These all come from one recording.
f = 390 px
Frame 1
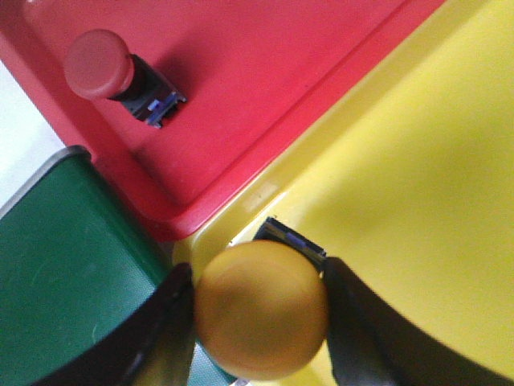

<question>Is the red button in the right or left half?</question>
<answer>left</answer>
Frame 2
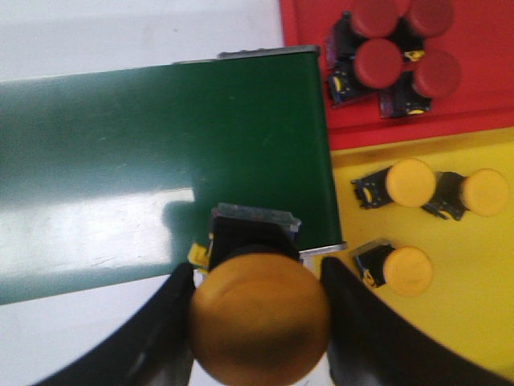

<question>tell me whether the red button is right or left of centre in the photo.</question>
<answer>right</answer>
